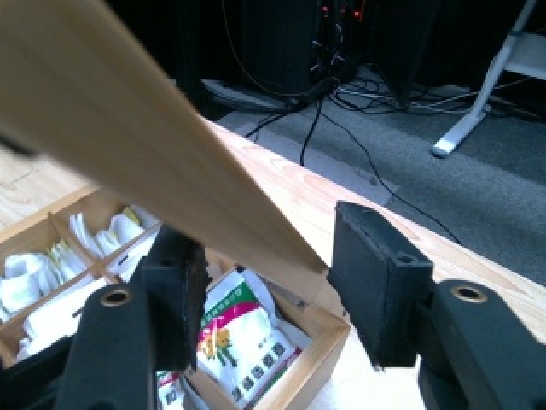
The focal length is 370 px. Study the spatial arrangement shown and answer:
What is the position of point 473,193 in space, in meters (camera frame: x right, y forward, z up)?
(0.740, 1.445, 0.041)

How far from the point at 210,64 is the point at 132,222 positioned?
58.55 inches

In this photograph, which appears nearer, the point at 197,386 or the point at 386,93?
the point at 197,386

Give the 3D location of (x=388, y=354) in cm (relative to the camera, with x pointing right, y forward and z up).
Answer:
(2.4, 8.0, -3.1)

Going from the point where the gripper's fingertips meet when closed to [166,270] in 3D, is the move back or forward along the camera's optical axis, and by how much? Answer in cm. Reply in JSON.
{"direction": "back", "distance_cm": 4.3}

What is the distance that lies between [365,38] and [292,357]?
6.669 feet

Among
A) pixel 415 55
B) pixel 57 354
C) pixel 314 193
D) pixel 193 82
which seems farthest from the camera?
pixel 193 82

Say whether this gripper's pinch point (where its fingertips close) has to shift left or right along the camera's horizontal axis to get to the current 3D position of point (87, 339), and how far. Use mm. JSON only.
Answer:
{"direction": "left", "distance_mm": 27}

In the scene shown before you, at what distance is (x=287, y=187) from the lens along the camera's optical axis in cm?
42.1

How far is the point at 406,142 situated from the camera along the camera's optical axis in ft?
5.465

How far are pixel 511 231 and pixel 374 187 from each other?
18.23 inches

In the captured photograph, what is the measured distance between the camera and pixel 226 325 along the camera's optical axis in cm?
23.2

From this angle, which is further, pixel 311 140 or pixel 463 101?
pixel 463 101

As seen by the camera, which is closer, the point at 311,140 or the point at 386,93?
the point at 311,140

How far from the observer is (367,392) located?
269mm

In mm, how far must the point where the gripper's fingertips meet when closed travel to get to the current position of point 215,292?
135

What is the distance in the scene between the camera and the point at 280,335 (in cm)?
23.0

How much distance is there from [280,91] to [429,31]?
2.027 ft

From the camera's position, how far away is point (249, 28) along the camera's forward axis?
4.970 ft

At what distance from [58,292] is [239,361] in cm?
12.2

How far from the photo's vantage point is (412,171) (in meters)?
1.521

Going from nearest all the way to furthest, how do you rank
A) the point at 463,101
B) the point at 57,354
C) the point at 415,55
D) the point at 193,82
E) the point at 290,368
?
the point at 57,354
the point at 290,368
the point at 415,55
the point at 193,82
the point at 463,101

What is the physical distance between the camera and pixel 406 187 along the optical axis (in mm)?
1453

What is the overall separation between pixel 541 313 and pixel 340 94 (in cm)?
173.3

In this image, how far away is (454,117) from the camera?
183.2cm

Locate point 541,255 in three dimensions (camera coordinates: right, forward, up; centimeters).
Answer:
(84.6, 124.8, -16.0)

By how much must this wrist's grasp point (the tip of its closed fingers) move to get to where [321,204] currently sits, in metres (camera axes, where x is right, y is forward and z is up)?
(0.052, 0.292, 0.007)
